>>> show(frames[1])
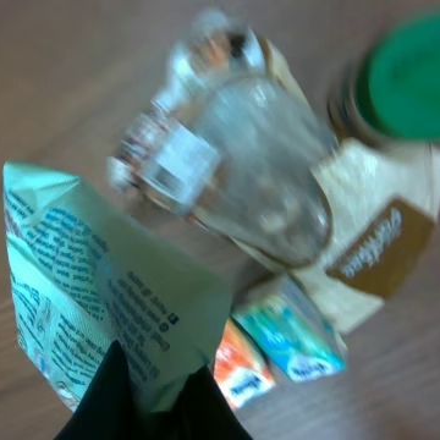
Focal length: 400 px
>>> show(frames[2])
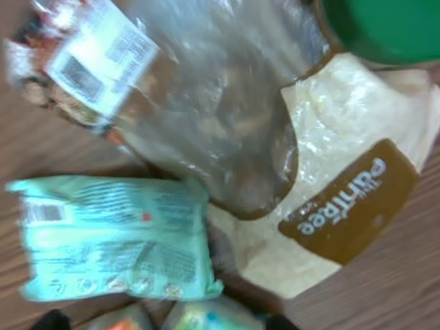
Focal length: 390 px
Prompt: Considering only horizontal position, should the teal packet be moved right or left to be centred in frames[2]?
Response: Right

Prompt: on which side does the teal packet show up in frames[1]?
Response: Right

